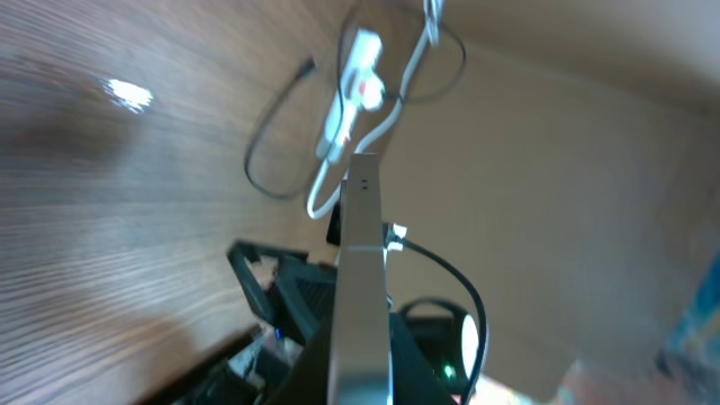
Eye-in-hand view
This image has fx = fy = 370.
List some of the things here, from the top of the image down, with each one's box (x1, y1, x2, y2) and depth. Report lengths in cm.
- black cable: [384, 1, 467, 105], 92.7 cm
- white cable: [306, 29, 429, 219], 88.2 cm
- white power strip: [316, 29, 382, 164], 53.7 cm
- black cable: [244, 57, 316, 200], 45.4 cm

